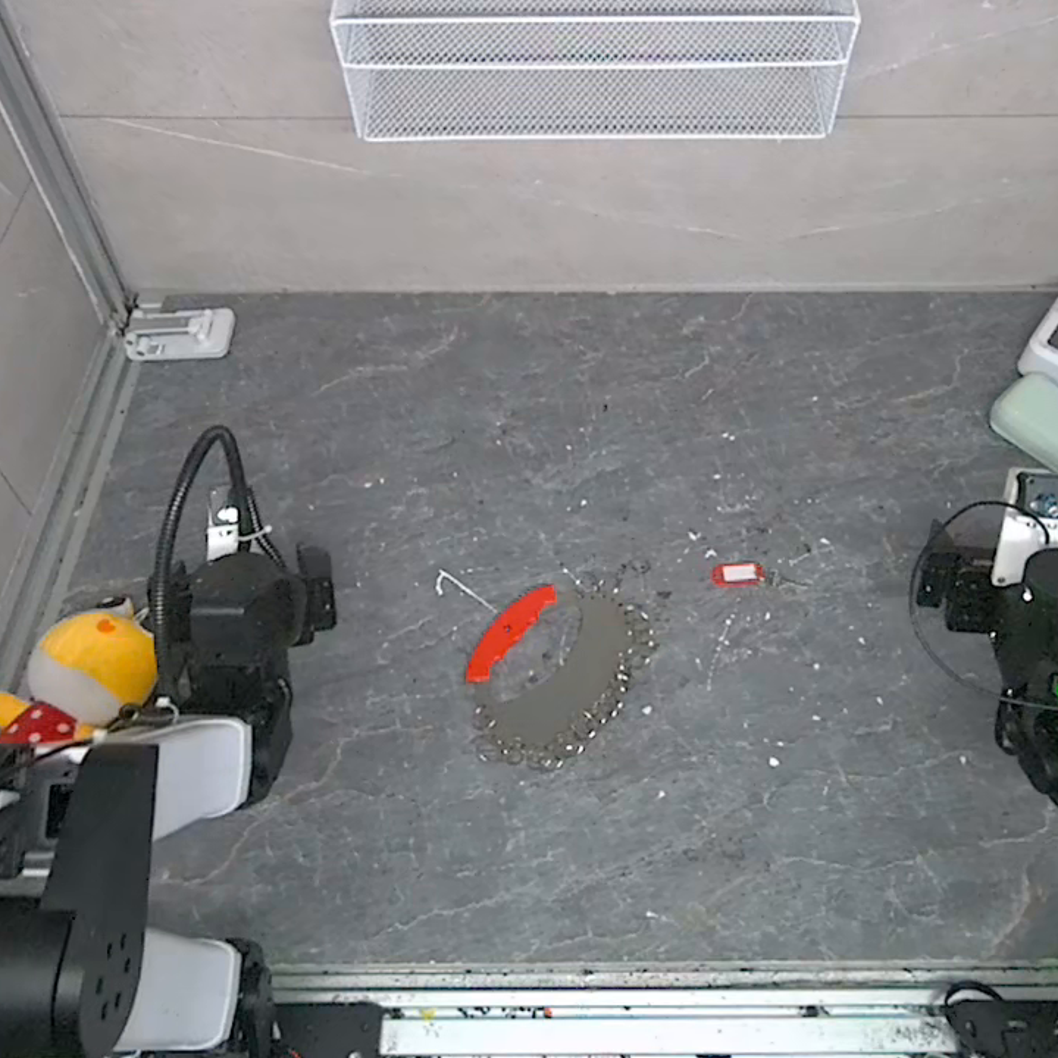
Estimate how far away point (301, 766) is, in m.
0.892
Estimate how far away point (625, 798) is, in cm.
87.3
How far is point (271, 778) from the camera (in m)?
0.699
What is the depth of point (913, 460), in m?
1.094
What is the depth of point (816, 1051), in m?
0.767
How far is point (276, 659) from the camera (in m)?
0.776
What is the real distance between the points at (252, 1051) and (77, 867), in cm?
30.6
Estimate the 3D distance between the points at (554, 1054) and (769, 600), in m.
0.408
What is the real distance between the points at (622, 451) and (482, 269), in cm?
29.9
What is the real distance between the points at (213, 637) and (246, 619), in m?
0.023
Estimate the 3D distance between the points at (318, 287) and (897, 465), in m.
0.687
